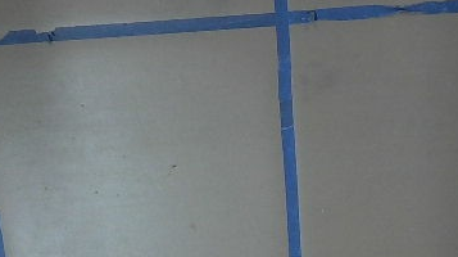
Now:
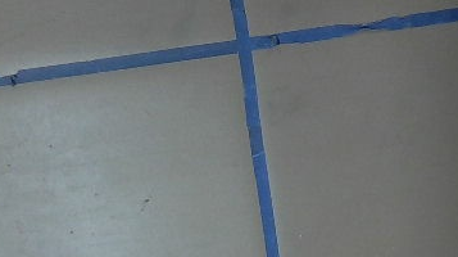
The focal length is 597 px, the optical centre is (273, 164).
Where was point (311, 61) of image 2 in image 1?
[346, 39]
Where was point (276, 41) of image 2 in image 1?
[314, 17]
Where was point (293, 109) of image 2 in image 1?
[324, 86]
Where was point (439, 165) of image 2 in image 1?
out of view
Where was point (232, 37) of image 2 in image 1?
[271, 10]
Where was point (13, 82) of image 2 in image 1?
[50, 39]
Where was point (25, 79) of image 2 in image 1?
[62, 36]
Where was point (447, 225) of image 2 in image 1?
out of view
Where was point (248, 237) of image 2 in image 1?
[270, 208]
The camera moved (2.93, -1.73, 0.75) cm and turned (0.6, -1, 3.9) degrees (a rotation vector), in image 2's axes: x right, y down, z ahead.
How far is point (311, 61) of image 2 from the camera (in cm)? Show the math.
In image 1: (346, 39)
Lens distortion: small
Without the rotation = (346, 39) rotated by (-0.6, 1, -3.9) degrees = (348, 40)
Shift in x = 348 - 311 = 37 px
Pixels from centre = 348 - 273 = 75 px
Depth = (focal length · move right - pixels from centre · move ahead) / shift = (597 · 2.93 - 75 · 0.75) / 37 = (1749.21 - 56.25) / 37 = 1692.96 / 37 = 45.8 cm
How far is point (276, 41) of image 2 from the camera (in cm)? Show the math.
In image 1: (314, 17)
Lens distortion: small
Without the rotation = (314, 17) rotated by (-0.6, 1, -3.9) degrees = (314, 21)
Shift in x = 314 - 276 = 38 px
Pixels from centre = 314 - 273 = 41 px
Depth = (focal length · move right - pixels from centre · move ahead) / shift = (597 · 2.93 - 41 · 0.75) / 38 = (1749.21 - 30.75) / 38 = 1718.46 / 38 = 45.2 cm
